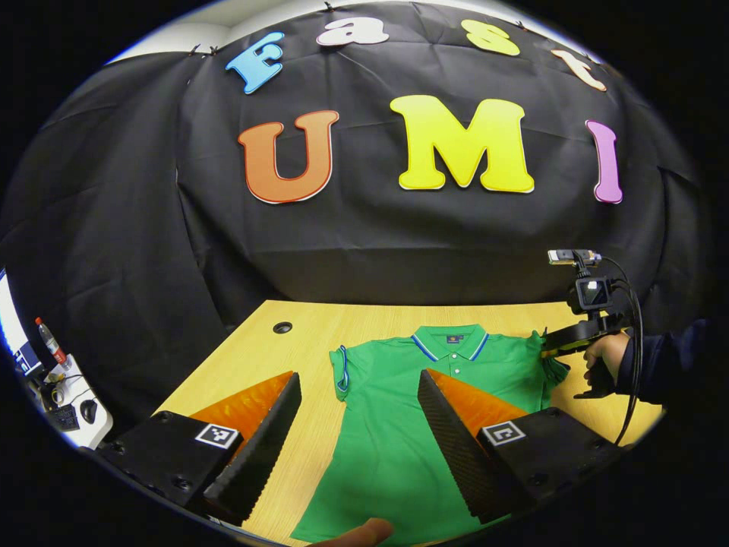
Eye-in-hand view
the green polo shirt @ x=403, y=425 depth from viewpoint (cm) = 30
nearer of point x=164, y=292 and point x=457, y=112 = point x=457, y=112
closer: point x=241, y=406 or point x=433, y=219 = point x=241, y=406
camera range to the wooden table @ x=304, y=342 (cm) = 54
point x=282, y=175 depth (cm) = 58
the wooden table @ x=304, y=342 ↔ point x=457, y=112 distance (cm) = 73
